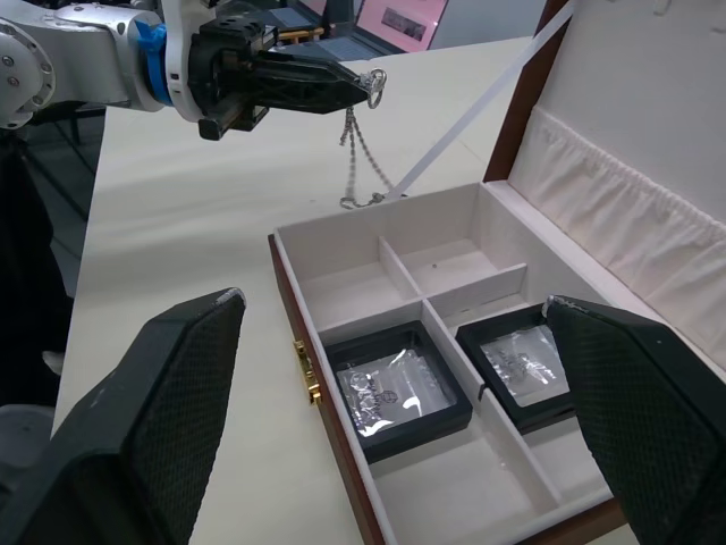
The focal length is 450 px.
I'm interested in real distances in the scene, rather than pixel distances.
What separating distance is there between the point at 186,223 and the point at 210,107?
150 mm

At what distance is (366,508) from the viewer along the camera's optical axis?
17.7 cm

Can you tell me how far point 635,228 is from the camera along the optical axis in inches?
9.77

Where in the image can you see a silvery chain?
[353, 151]

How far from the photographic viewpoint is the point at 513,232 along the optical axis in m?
0.31

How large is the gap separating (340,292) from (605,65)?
221 millimetres

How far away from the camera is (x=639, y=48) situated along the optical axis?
0.24 m

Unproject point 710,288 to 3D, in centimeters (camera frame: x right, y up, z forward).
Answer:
(17.2, -0.8, 21.5)

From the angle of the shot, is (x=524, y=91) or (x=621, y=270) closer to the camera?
(x=621, y=270)

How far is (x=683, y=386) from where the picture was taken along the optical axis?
0.06 metres

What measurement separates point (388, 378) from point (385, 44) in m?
1.07

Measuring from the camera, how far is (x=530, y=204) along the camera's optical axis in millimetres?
319

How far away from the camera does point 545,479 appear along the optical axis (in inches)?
7.95

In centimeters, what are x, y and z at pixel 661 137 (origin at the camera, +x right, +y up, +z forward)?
(16.0, 7.2, 23.2)

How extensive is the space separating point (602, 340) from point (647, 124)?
216 millimetres

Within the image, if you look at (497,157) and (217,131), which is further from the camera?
(497,157)

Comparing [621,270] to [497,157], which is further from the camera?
[497,157]

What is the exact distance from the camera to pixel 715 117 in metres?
0.21
